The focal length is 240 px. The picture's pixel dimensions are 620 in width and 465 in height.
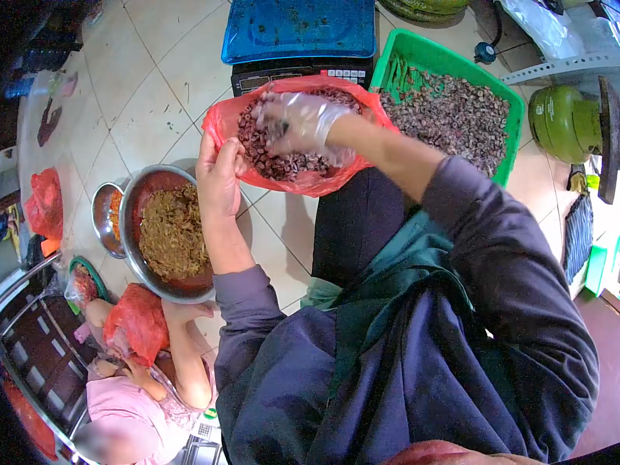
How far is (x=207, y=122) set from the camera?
0.27m

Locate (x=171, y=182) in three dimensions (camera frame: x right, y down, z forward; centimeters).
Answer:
(-35.6, -12.7, 52.3)

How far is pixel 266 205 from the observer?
621 mm

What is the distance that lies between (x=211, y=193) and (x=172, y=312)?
2.019ft

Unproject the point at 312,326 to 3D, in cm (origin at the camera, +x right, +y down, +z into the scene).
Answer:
(0.2, 11.1, 26.7)

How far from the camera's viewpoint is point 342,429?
179 mm

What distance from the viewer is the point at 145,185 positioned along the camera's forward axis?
564 millimetres

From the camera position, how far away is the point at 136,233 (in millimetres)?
580

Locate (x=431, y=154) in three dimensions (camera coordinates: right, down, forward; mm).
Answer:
(133, -88, 230)

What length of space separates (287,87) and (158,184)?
43.5 cm

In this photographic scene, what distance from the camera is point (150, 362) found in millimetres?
630

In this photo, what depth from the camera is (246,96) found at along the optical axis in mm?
349

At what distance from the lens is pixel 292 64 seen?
43.2 centimetres

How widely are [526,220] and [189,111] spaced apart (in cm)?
77.7

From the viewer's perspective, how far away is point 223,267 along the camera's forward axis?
1.034 ft
